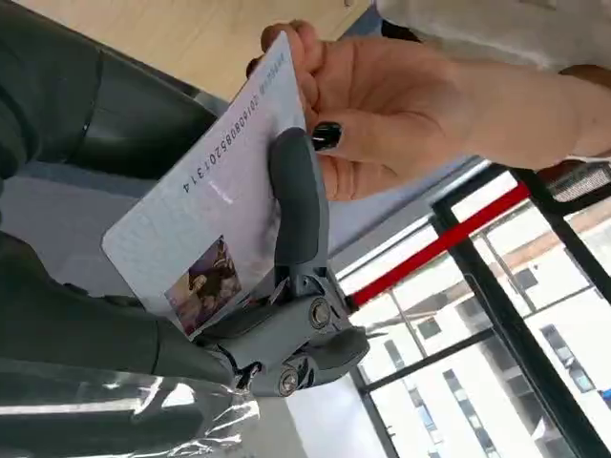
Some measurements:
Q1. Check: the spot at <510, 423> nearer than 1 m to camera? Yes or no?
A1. No

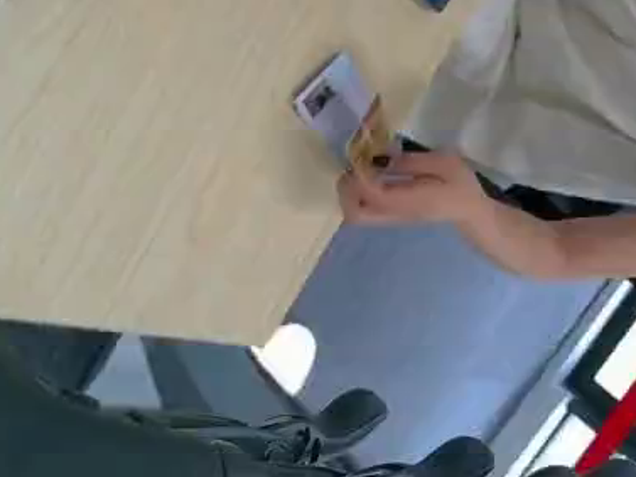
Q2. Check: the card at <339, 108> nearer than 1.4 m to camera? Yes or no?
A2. Yes

